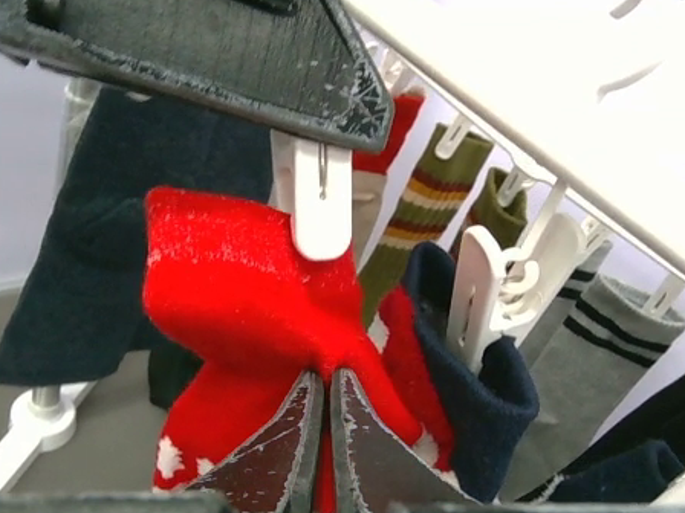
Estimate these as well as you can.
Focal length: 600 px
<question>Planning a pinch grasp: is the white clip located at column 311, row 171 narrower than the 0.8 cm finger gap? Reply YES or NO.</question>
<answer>NO.</answer>
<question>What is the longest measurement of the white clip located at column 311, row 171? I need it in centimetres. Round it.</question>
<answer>3</answer>
